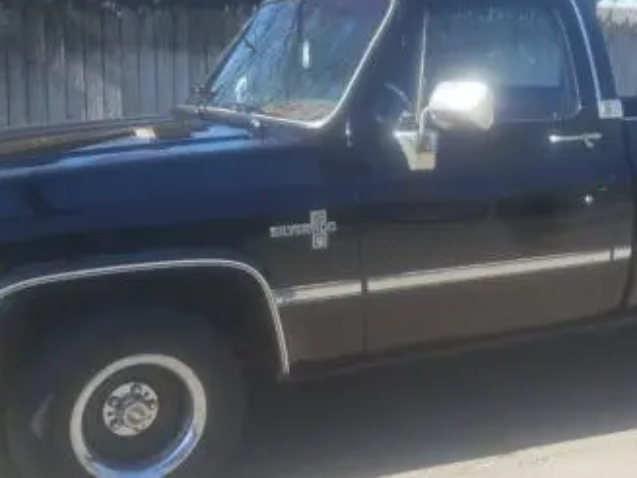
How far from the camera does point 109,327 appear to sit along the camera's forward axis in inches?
166

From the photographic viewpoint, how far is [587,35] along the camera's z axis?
5109 millimetres

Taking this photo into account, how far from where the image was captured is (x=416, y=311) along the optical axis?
4702mm

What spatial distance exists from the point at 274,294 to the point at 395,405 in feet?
4.98

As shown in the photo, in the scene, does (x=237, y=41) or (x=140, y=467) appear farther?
(x=237, y=41)

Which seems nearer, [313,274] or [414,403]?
[313,274]

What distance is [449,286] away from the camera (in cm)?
473

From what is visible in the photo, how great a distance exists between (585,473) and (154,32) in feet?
26.3

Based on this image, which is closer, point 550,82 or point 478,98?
point 478,98

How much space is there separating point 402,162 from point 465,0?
84cm

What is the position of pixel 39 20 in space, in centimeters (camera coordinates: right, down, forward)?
(-262, -207, 1119)

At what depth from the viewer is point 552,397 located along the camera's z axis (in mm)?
5717

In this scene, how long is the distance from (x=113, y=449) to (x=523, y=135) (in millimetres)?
2062

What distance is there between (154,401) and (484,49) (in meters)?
2.00

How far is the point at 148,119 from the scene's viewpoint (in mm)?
5667

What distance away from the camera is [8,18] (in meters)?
11.1

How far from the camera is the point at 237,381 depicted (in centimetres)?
448

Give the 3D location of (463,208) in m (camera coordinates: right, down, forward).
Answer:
(0.59, -0.12, 4.72)

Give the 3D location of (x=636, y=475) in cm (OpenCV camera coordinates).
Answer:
(128, 96, 468)

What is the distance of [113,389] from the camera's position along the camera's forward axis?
4307 mm

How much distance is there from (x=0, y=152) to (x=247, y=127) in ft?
3.25
